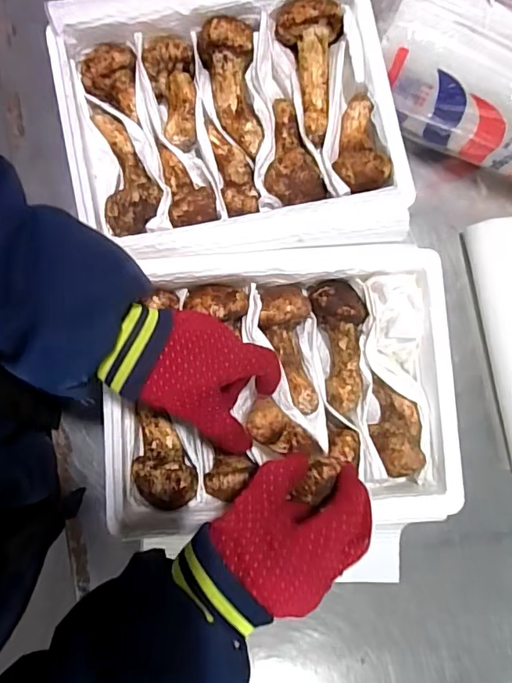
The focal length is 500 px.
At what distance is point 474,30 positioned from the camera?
1.432 ft

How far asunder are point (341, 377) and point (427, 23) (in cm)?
33.1

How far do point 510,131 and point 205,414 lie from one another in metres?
0.397

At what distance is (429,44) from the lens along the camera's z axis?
0.442 metres

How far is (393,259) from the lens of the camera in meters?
0.432

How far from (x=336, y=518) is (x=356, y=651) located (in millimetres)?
293

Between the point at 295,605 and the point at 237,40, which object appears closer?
the point at 295,605

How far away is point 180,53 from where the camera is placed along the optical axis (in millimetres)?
451

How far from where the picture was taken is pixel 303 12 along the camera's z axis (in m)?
0.436

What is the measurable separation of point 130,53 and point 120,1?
0.043 m

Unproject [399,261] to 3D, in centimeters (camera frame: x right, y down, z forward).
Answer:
(12.5, -7.0, 43.0)

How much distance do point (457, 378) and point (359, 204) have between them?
237mm

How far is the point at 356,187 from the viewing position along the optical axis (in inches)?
17.20

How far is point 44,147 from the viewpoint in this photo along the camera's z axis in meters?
0.569

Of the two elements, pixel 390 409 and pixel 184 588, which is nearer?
pixel 184 588

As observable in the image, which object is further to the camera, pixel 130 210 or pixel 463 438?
pixel 463 438

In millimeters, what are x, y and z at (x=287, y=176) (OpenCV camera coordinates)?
(28, -145, 431)

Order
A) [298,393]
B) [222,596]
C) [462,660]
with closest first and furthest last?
1. [222,596]
2. [298,393]
3. [462,660]

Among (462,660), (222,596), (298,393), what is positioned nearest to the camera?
(222,596)

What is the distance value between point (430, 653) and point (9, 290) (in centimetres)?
53.3

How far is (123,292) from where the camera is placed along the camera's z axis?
31.9 centimetres

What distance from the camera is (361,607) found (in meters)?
0.527

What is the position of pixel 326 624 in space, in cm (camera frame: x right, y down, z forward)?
(7.3, 29.3, 52.5)
